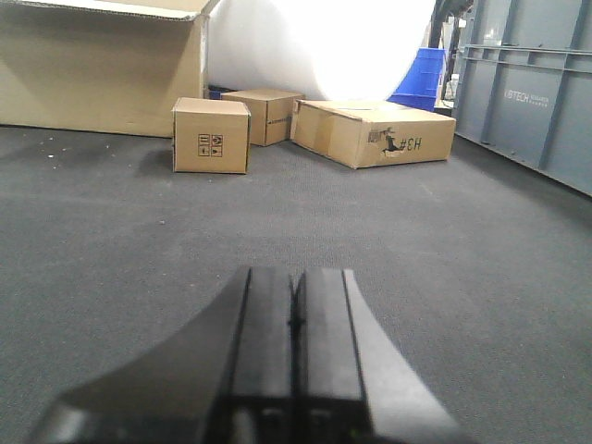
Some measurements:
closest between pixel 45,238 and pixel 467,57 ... Pixel 45,238
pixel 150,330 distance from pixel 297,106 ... 68.0 cm
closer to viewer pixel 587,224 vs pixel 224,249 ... Pixel 224,249
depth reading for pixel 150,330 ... 34.4 cm
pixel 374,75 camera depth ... 115.4 cm
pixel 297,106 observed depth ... 94.4 cm
